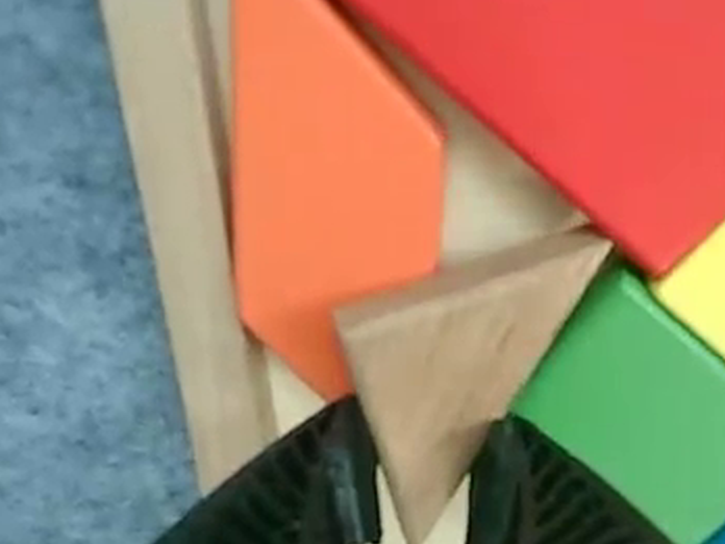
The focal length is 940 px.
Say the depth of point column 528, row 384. around 0.12m
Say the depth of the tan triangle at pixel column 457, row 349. around 0.12m
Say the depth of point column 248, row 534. around 0.10m
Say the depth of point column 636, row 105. around 0.11m
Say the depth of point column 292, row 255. around 0.12m
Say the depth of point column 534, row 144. around 0.11m
